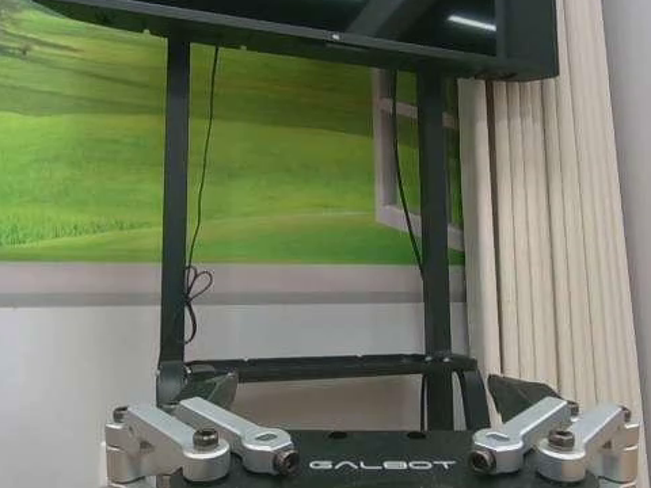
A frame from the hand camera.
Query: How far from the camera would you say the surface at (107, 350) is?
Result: Close to 1018 millimeters.
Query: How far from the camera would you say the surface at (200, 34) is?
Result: Close to 929 millimeters.
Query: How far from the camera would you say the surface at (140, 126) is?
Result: Close to 1087 millimeters.
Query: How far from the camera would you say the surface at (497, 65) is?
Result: Close to 1047 millimeters.
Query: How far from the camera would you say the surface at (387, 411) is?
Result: Close to 1137 millimeters.
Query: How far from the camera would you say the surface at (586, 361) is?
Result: Close to 1103 millimeters.
